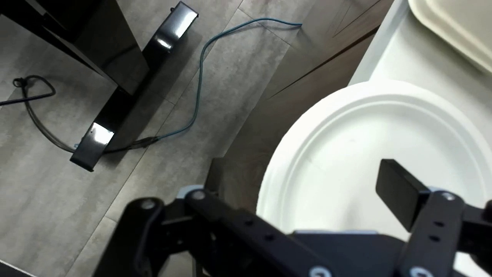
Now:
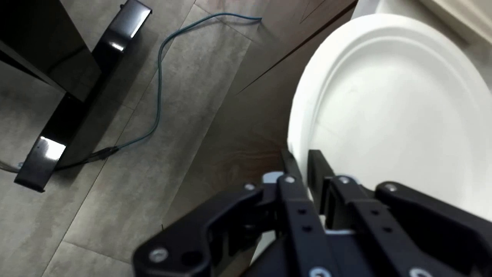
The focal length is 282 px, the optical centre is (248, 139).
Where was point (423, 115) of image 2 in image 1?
[424, 139]
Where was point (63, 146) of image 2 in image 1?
[112, 133]
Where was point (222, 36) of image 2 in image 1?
[262, 40]
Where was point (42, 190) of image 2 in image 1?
[91, 169]
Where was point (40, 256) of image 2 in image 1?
[85, 227]
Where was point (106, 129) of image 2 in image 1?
[149, 120]
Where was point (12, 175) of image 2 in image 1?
[68, 154]
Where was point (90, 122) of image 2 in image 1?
[136, 113]
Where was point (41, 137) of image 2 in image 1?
[94, 124]
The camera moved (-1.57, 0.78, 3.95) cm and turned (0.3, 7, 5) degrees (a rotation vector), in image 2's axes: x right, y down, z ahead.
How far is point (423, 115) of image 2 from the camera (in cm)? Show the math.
In image 1: (424, 139)
Lens distortion: small
Without the rotation = (424, 139) rotated by (-0.3, -7, -5) degrees = (379, 128)
Shift in x = 379 - 423 = -44 px
Pixels from centre = 379 - 248 = 131 px
Depth = (focal length * move right - pixels from centre * move ahead) / shift = (282 * (-1.57) - 131 * 3.95) / (-44) = (-442.74 - 517.45) / (-44) = -960.19 / (-44) = 21.8 cm
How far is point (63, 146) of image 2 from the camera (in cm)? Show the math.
In image 1: (112, 133)
Lens distortion: small
Without the rotation = (112, 133) rotated by (-0.3, -7, -5) degrees = (67, 148)
Shift in x = 67 - 63 = 4 px, too small to triangulate
Depth: about 77.6 cm
